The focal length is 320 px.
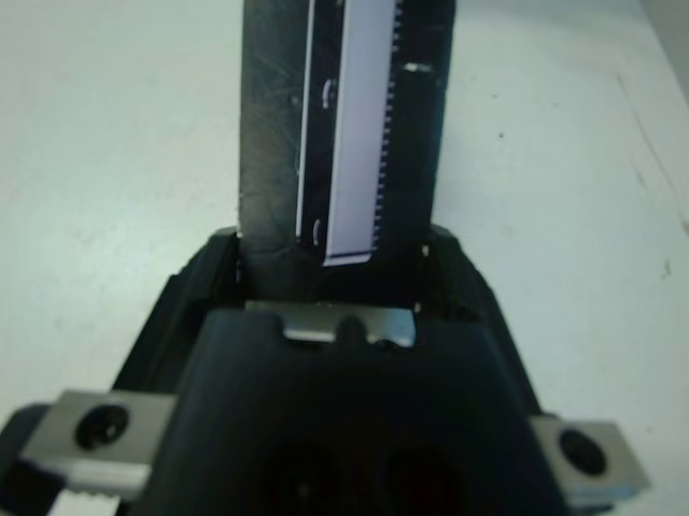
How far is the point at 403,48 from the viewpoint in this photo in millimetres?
85

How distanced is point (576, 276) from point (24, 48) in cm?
26.2

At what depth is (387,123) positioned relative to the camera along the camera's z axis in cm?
8.9

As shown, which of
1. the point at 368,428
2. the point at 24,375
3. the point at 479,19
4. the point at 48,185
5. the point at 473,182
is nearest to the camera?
the point at 368,428

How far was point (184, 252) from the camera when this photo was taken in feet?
0.381

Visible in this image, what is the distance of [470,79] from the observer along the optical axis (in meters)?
0.163

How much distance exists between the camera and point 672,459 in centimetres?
11.5

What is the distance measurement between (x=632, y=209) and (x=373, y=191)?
5.85 inches

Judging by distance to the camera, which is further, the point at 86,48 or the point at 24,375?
the point at 86,48

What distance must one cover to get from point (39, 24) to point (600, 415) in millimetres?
292

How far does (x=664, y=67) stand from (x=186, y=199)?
0.312 metres

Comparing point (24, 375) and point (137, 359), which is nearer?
point (137, 359)

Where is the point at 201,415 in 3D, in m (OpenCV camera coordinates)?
(-0.017, 0.021, 0.043)

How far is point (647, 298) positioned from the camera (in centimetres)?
13.7

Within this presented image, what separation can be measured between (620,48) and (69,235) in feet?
1.054

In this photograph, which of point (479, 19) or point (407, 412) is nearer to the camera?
point (407, 412)

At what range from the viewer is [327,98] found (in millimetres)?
86

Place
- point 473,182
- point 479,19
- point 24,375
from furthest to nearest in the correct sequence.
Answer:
point 479,19
point 473,182
point 24,375

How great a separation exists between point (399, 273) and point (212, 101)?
11.6 cm

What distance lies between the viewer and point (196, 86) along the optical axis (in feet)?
0.474

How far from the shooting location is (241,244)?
96mm

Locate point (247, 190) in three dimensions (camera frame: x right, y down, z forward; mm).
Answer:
(-24, -20, 93)

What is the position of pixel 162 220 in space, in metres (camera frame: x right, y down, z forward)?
(-0.062, -0.015, 0.119)
